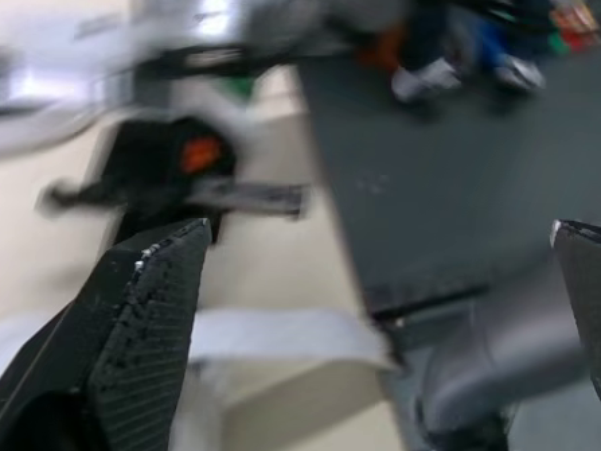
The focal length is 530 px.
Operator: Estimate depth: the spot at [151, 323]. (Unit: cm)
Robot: Looks like 7.4 centimeters.
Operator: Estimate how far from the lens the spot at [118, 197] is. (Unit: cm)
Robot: 20.8 centimeters, roughly.
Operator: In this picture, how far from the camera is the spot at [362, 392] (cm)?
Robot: Approximately 22.0 centimeters.
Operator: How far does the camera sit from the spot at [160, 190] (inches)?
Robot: About 8.1 inches.
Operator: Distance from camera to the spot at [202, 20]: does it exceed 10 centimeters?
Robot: Yes
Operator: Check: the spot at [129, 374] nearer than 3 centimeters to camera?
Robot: No
